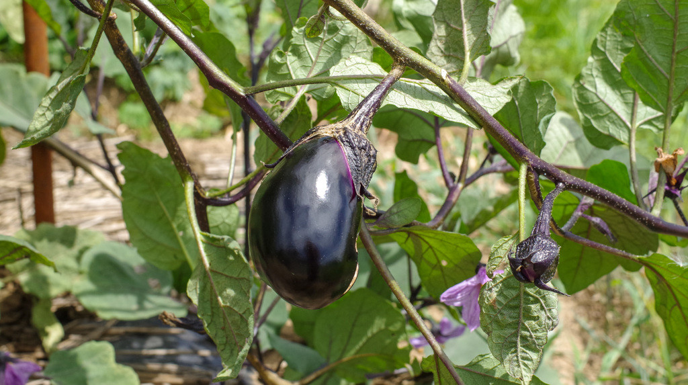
If I drew a straight line from the green stem at 307,81 to the eggplant calyx at 355,136, how long would it be in cm?
6.6 cm.
Determine the distance from pixel 168,226 to the purple flower at 467,297. [cm]
31.9 cm.
does the eggplant at 316,209 sit closer to the lens than the purple plant stem at 441,155 does
Return a boolean.
True
